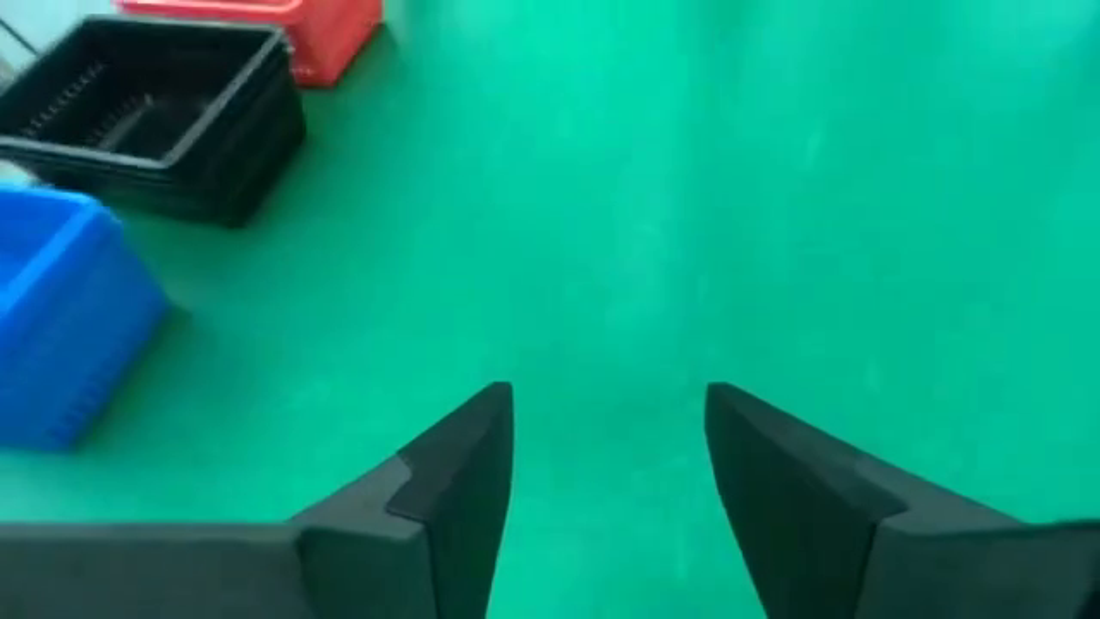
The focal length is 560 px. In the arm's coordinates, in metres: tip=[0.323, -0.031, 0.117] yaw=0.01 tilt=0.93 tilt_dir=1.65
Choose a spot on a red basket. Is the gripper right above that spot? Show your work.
Red basket: at (330, 26)
Going straight down, the gripper lands at: (615, 540)
Offset right in the picture: about -0.169 m
Offset up in the picture: about 0.321 m
Picture right, in the arm's axes = (cos(yaw), sin(yaw)) = (cos(0.01), sin(0.01)) = (1.000, 0.010)
Picture up, in the arm's axes = (-sin(yaw), cos(yaw)) = (-0.010, 1.000)
Move = offset right * picture right + offset up * picture up = -0.169 * (1.000, 0.010) + 0.321 * (-0.010, 1.000) = (-0.172, 0.319) m
Goal = tip + move = (0.323, -0.031) + (-0.172, 0.319) = (0.151, 0.288) m
Distance to move = sqrt((-0.172)^2 + 0.319^2) = 0.362 m
Lined up (within 0.02 m)? 0.362 >= 0.02, so no
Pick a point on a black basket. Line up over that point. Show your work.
Black basket: at (150, 112)
Going straight down, the gripper lands at: (615, 540)
Offset right in the picture: about -0.306 m
Offset up in the picture: about 0.288 m
Picture right, in the arm's axes = (cos(yaw), sin(yaw)) = (cos(0.01), sin(0.01)) = (1.000, 0.010)
Picture up, in the arm's axes = (-sin(yaw), cos(yaw)) = (-0.010, 1.000)
Move = offset right * picture right + offset up * picture up = -0.306 * (1.000, 0.010) + 0.288 * (-0.010, 1.000) = (-0.309, 0.285) m
Goal = tip + move = (0.323, -0.031) + (-0.309, 0.285) = (0.014, 0.254) m
Distance to move = sqrt((-0.309)^2 + 0.285^2) = 0.420 m
Lined up already (within 0.02 m)? 0.420 >= 0.02, so no
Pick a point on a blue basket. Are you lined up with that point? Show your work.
Blue basket: at (81, 298)
Going straight down, the gripper lands at: (615, 540)
Offset right in the picture: about -0.235 m
Offset up in the picture: about 0.101 m
Picture right, in the arm's axes = (cos(yaw), sin(yaw)) = (cos(0.01), sin(0.01)) = (1.000, 0.010)
Picture up, in the arm's axes = (-sin(yaw), cos(yaw)) = (-0.010, 1.000)
Move = offset right * picture right + offset up * picture up = -0.235 * (1.000, 0.010) + 0.101 * (-0.010, 1.000) = (-0.236, 0.099) m
Goal = tip + move = (0.323, -0.031) + (-0.236, 0.099) = (0.087, 0.068) m
Distance to move = sqrt((-0.236)^2 + 0.099^2) = 0.256 m
Lined up (within 0.02 m)? 0.256 >= 0.02, so no
